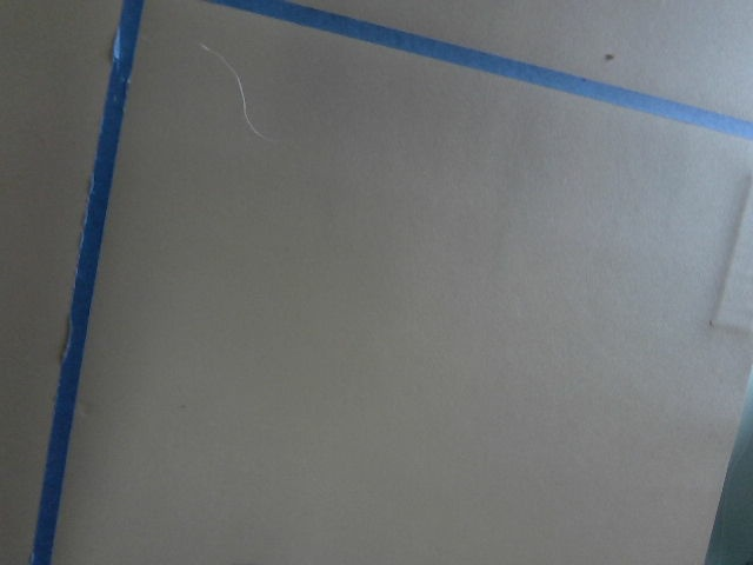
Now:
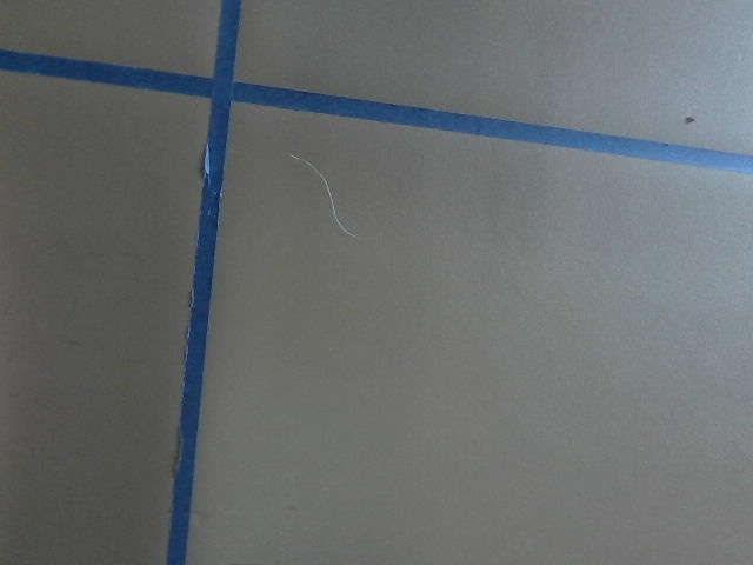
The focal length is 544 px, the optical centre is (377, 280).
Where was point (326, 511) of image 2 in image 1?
[217, 413]
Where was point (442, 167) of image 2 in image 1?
[359, 78]
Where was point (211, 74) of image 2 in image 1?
out of view
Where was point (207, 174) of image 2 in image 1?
[116, 59]
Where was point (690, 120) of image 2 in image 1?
[609, 58]
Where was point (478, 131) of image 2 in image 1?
[397, 45]
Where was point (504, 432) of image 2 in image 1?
[402, 350]
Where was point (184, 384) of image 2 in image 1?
[78, 271]
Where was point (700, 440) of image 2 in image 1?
[596, 376]
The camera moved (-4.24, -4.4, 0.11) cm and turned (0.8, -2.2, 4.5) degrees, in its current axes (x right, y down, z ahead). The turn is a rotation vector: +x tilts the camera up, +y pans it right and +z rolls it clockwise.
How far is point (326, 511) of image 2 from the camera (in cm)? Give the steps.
Match in image 1: (217, 413)
Lens distortion: small
With the camera's turn undone = (217, 413) rotated by (-0.8, 2.2, -4.5) degrees = (250, 431)
Parallax in y = 431 - 511 = -80 px
Pixels from centre = 431 - 280 = 151 px
Depth = (focal length * move down - pixels from centre * move ahead) / parallax = (544 * (-4.4) - 151 * 0.11) / (-80) = (-2393.6 - 16.61) / (-80) = -2410.21 / (-80) = 30.1 cm
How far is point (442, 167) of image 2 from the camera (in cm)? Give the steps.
Match in image 1: (359, 78)
Lens distortion: small
With the camera's turn undone = (359, 78) rotated by (-0.8, 2.2, -4.5) degrees = (365, 88)
Parallax in y = 88 - 167 = -79 px
Pixels from centre = 88 - 280 = -192 px
Depth = (focal length * move down - pixels from centre * move ahead) / parallax = (544 * (-4.4) - (-192) * 0.11) / (-79) = (-2393.6 - (-21.12)) / (-79) = -2372.48 / (-79) = 30.0 cm
